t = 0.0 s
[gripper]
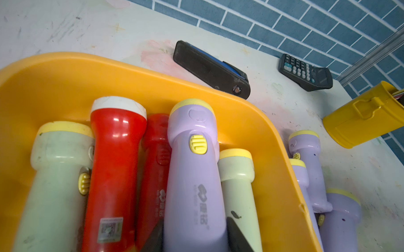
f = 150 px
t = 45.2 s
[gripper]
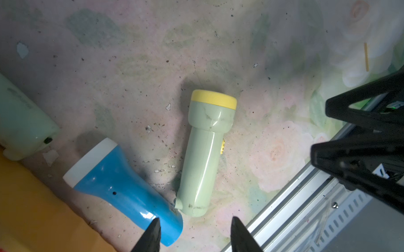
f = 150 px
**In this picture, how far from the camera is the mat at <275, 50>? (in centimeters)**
18.9 cm

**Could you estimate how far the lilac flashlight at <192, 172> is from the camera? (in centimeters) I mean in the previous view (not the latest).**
9.2 cm

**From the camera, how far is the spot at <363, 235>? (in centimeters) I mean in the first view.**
24.5 cm

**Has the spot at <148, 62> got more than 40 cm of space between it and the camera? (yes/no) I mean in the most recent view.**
No

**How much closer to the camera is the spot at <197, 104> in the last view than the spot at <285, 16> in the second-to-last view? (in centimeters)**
31.7 cm

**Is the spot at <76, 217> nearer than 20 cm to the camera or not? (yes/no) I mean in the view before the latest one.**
Yes

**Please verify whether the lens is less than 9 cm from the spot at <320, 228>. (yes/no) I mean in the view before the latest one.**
No

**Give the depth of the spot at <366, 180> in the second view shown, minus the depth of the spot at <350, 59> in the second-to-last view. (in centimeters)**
-51.6 cm

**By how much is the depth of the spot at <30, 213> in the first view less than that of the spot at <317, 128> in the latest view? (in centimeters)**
12.8 cm

